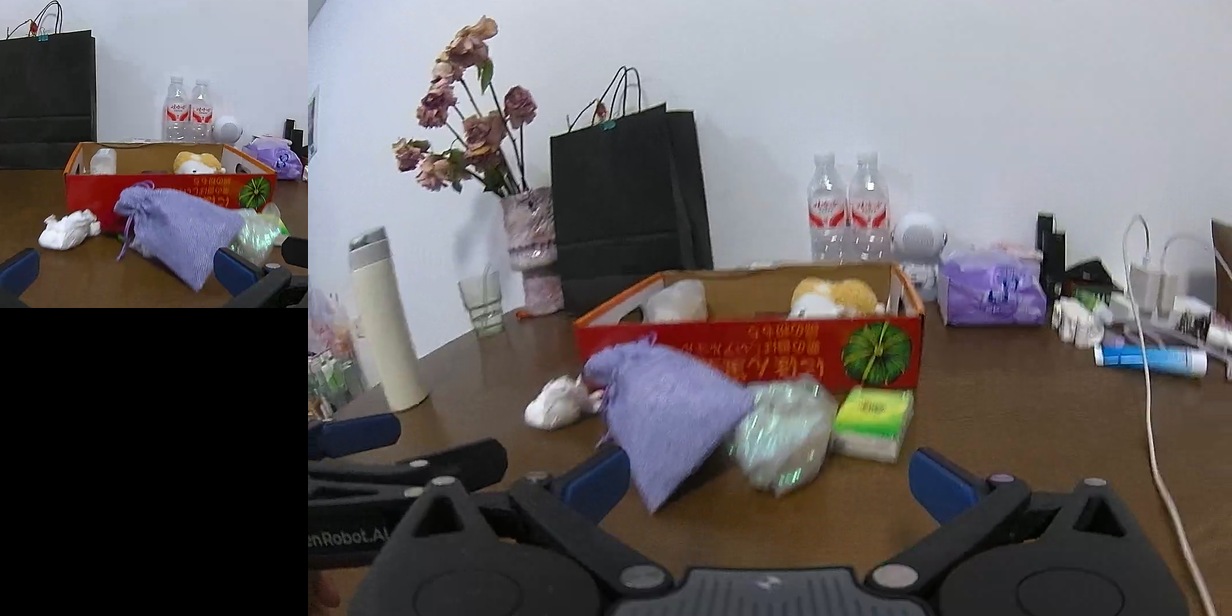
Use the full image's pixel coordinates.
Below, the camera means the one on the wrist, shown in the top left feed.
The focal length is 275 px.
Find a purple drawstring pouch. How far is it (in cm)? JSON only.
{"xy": [176, 226], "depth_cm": 26.8}
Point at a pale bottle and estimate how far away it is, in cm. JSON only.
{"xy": [105, 160], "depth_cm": 49.1}
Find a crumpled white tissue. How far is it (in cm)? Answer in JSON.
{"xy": [68, 234], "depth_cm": 30.6}
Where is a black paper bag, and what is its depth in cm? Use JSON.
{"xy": [44, 102], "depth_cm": 59.6}
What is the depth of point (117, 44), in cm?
66.0
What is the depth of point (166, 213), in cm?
27.8
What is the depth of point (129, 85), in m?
0.698
